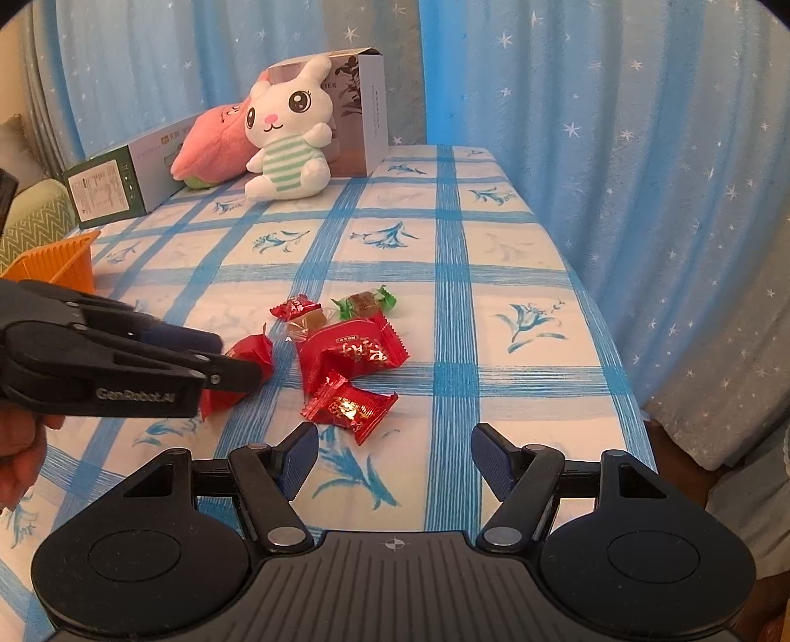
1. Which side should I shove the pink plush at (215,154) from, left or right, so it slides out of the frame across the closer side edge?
right
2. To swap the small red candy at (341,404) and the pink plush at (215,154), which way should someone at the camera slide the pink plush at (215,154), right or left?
right
